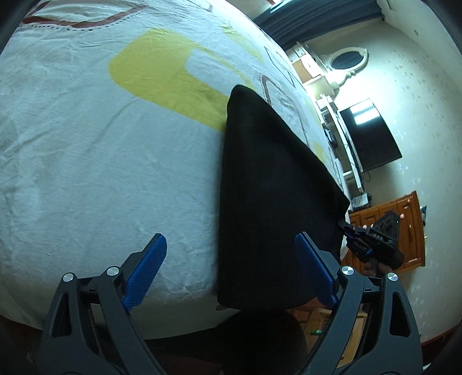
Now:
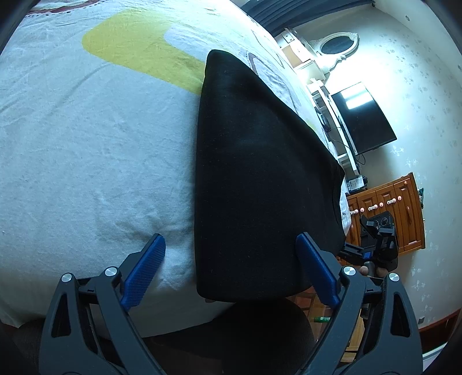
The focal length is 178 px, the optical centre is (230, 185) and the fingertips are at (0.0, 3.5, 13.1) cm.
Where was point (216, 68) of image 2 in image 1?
[239, 108]
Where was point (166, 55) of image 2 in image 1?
[188, 87]
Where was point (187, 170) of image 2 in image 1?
[209, 203]
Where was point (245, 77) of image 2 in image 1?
[264, 116]
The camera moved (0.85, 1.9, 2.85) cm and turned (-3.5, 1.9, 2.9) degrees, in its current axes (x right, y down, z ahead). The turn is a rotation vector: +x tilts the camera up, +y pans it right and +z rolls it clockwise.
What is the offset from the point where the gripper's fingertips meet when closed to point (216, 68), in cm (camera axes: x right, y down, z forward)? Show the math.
In image 1: (239, 108)
Lens distortion: too large to triangulate
Depth: about 15.8 cm
Right of the camera: about -1.5 cm
Down from the camera: about -12.4 cm
From the fingertips = (right, down, depth) - fingertips = (-1.5, -12.4, 15.8) - (0.0, 3.5, 13.1) = (-1.5, -15.9, 2.7) cm
Between the fingers? no
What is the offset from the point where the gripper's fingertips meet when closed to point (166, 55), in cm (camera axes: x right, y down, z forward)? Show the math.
In image 1: (188, 87)
Lens distortion: too large to triangulate
Depth: about 15.0 cm
Right of the camera: about -7.3 cm
Down from the camera: about -14.7 cm
From the fingertips = (right, down, depth) - fingertips = (-7.3, -14.7, 15.0) - (0.0, 3.5, 13.1) = (-7.3, -18.2, 1.9) cm
Between the fingers? no
